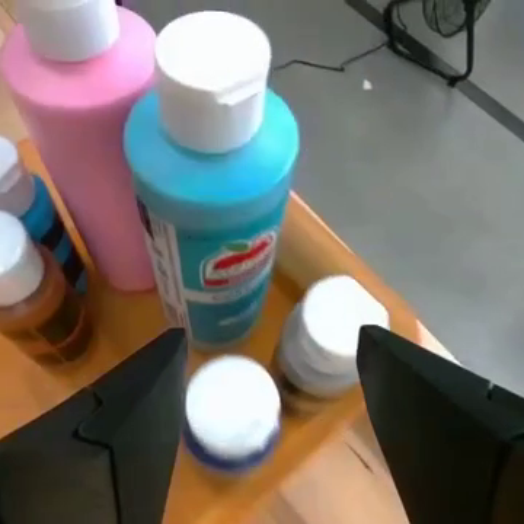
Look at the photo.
What is the teal bottle at (216,189)'s position relative to the fingertips, in the tool frame?
A: left by 1.6 centimeters, then down by 3.0 centimeters, then forward by 2.6 centimeters
B: left by 1.6 centimeters, then up by 3.0 centimeters, then forward by 2.6 centimeters
Answer: B
move needed by the fingertips to reach the small white-capped bottle at (230,412), gripper frame
A: left by 1.2 centimeters, then down by 2.9 centimeters, then forward by 1.2 centimeters
B: left by 1.2 centimeters, then up by 2.9 centimeters, then forward by 1.2 centimeters
Answer: A
Would a move to the left bring the gripper in line with the pink bottle at (89,131)?
A: No
B: Yes
Answer: B
Along the gripper's pointing direction, how far is the fingertip plane from the pink bottle at (89,131)?
A: 5.2 centimeters
B: 10.9 centimeters
C: 49.0 centimeters
D: 23.2 centimeters
Answer: A
up/down in my cam frame to face the pink bottle at (89,131)
A: down
B: up
Answer: B
